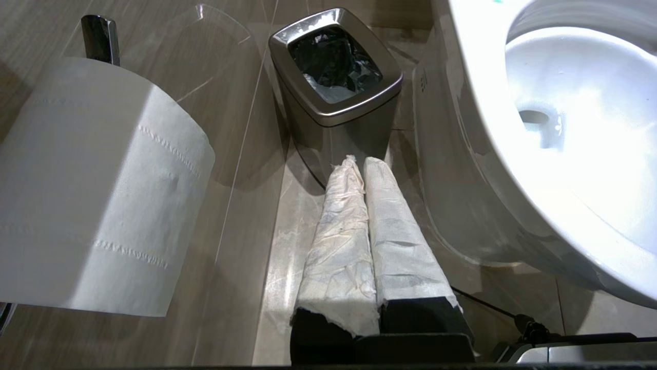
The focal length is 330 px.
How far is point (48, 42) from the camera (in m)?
0.19
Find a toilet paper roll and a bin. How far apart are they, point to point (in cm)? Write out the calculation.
Toilet paper roll: pixel (108, 154), depth ~ 13.2 cm
Bin: pixel (339, 72), depth ~ 65.6 cm
Gap in the image plane ~ 24.0 cm
Depth gap = 65.6 - 13.2 = 52.4 cm
Total distance = sqrt(gap in the image plane**2 + depth gap**2) = sqrt(24.0**2 + 52.4**2) = 57.6 cm
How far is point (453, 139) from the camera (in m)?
0.46
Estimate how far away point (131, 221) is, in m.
0.14
